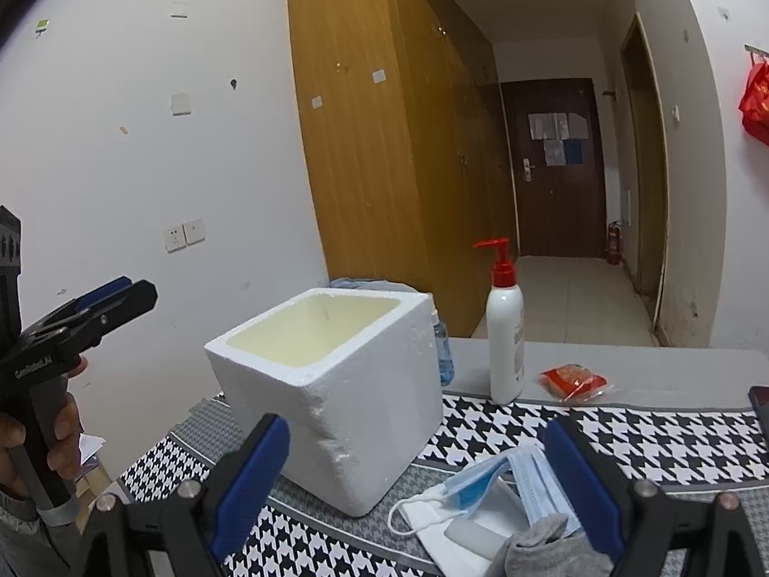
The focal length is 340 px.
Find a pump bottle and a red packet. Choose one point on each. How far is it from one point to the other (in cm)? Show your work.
Pump bottle: pixel (505, 334), depth ≈ 36.7 cm
Red packet: pixel (572, 381), depth ≈ 38.3 cm
Difference in the image plane ≈ 11.2 cm
Depth difference = 38.3 - 36.7 = 1.6 cm
Distance = sqrt(difference in the image plane^2 + depth difference^2) = sqrt(11.2^2 + 1.6^2) = 11.3 cm
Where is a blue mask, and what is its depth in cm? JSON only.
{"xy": [530, 483], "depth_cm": 23.2}
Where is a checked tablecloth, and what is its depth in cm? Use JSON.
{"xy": [663, 445], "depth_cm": 27.6}
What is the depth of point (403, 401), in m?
0.311
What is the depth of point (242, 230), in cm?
123.6
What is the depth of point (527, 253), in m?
3.741
